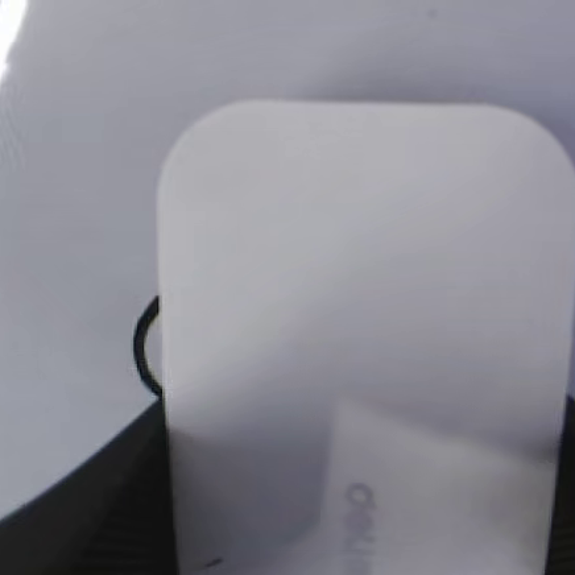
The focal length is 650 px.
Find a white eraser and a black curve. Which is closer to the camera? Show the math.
White eraser: at (363, 303), depth ≈ 9.4 cm
Black curve: at (139, 346), depth ≈ 14.0 cm
Comparison: 9.4 < 14.0
Closer: white eraser
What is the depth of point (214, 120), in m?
0.09
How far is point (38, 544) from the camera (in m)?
0.07
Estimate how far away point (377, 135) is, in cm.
8.9
